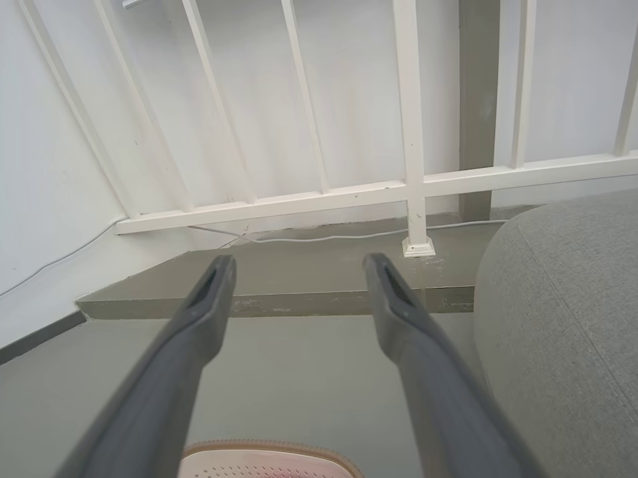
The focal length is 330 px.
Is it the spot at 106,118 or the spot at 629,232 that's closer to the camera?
The spot at 629,232, by the look of it.

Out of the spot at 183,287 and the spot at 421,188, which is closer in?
The spot at 421,188 sits closer.

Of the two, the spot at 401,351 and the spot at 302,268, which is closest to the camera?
That's the spot at 401,351.

